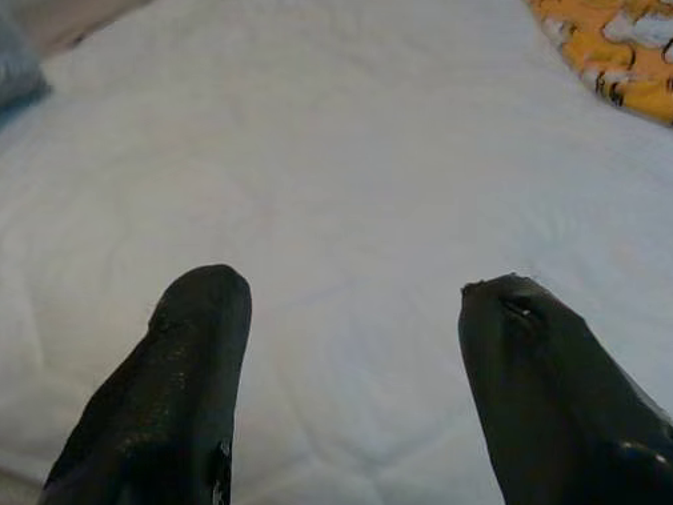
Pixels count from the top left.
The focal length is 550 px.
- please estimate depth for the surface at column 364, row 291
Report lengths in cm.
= 40.1
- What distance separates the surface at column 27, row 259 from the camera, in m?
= 0.421
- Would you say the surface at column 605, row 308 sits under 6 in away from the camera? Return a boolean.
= false
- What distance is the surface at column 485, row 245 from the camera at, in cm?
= 44.1
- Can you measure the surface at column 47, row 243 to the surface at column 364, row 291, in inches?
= 10.4
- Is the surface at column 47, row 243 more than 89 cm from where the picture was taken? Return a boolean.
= false
